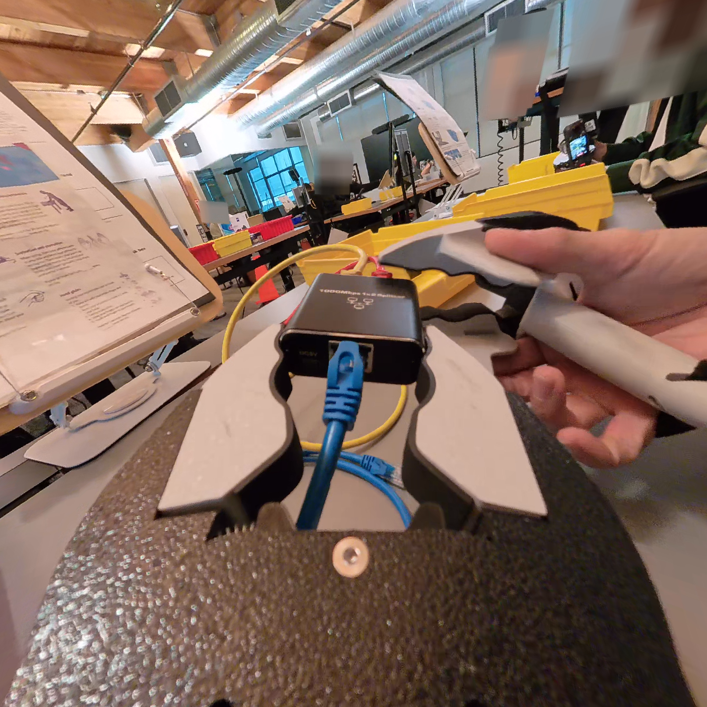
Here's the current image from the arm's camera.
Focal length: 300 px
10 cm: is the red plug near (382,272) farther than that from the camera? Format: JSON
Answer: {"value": true}
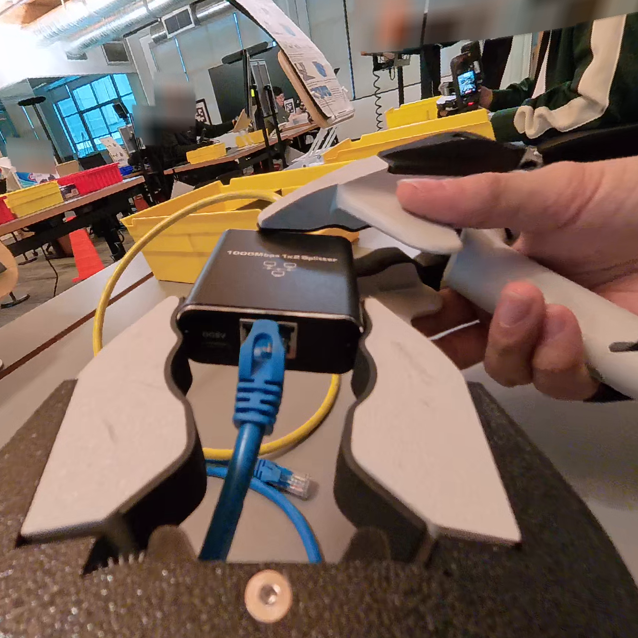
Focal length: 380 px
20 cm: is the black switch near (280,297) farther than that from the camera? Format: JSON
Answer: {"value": false}
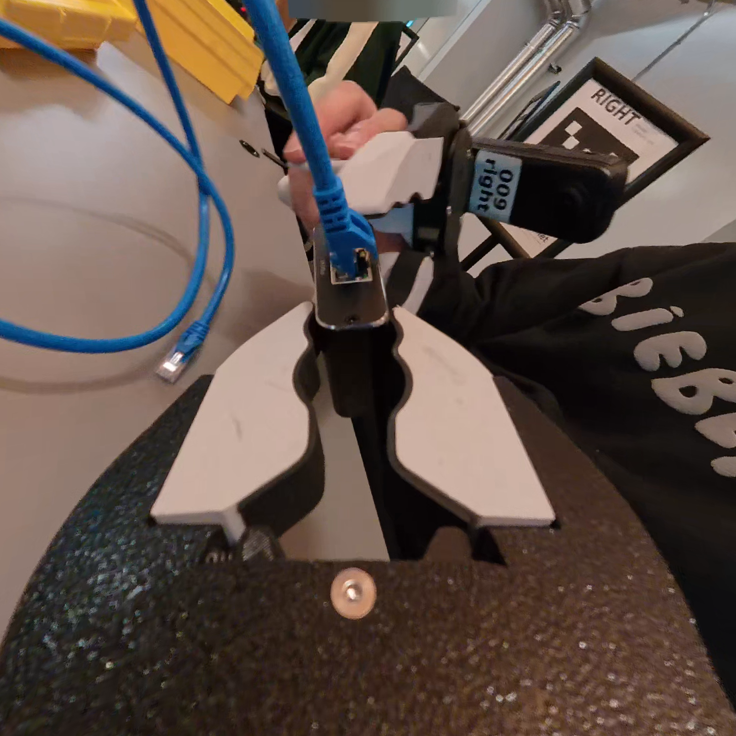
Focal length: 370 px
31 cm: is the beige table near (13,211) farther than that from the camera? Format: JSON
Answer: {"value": false}
